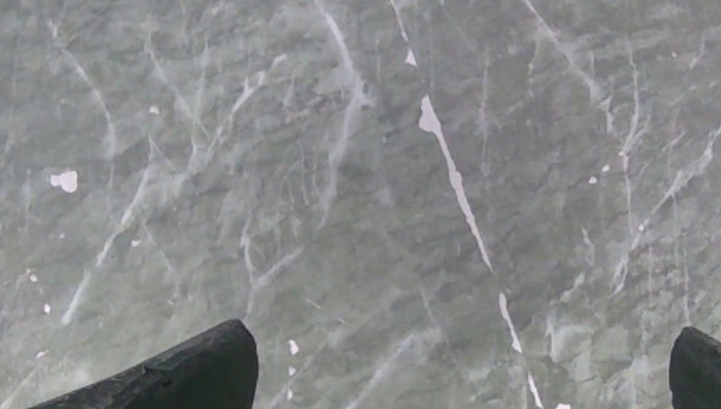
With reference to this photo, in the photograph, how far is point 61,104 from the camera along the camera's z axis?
38.9 cm

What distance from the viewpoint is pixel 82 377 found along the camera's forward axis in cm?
33.9

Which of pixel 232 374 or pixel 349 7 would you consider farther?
pixel 349 7

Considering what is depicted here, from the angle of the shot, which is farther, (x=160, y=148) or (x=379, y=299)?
(x=160, y=148)

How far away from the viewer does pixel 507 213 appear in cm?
36.4

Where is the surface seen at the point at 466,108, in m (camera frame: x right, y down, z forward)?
(0.057, -0.051, 0.386)

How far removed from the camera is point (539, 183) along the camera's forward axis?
370mm

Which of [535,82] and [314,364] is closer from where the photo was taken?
[314,364]

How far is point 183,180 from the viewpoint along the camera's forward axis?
37.3 cm

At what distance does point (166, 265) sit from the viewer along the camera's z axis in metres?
0.358

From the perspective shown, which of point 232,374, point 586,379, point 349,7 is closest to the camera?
point 232,374

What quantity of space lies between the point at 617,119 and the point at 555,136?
3.7 cm

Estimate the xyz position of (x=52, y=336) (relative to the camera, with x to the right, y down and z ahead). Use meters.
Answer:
(-0.135, 0.059, 0.346)

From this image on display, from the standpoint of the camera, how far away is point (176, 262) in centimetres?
35.8

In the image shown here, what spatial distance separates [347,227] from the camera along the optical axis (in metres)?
0.363

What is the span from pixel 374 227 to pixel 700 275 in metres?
0.169

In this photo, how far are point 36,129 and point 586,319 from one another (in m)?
0.283

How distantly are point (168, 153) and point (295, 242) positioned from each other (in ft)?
0.255

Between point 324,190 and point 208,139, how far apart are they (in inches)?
2.47

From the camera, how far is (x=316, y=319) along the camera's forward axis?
346mm

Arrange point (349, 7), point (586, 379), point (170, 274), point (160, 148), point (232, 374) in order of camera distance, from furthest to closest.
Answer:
point (349, 7), point (160, 148), point (170, 274), point (586, 379), point (232, 374)

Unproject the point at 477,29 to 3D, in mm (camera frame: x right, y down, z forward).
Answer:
(66, -97, 404)

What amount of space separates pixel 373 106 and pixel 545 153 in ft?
0.308
